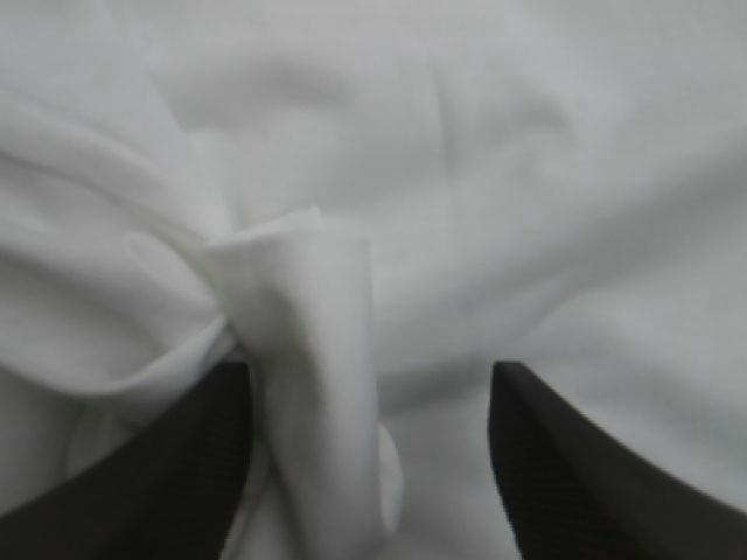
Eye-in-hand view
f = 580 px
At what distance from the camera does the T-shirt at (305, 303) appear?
~124 millimetres.
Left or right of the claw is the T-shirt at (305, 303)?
Left.
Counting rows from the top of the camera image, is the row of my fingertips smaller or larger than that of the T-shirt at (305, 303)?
Larger.
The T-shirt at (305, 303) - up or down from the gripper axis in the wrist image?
Up.
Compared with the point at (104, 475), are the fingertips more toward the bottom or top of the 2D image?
Top.
